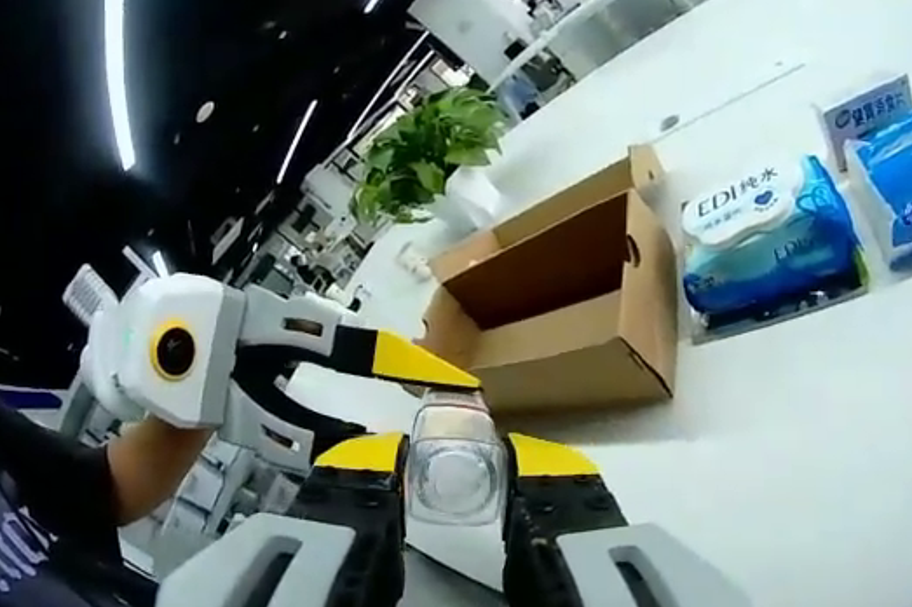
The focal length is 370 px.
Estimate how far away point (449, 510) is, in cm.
8.2
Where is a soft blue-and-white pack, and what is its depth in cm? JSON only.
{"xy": [766, 234], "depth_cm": 17.6}
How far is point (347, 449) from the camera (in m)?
0.085
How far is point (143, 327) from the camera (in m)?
0.113
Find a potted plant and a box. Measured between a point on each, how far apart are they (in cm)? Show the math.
Potted plant: at (422, 173), depth ~ 66.1 cm
Box: at (553, 304), depth ~ 41.9 cm
Difference across the image ~ 27.7 cm
Depth difference = 66.1 - 41.9 = 24.2 cm
Distance = sqrt(difference across the image**2 + depth difference**2) = sqrt(27.7**2 + 24.2**2) = 36.8 cm
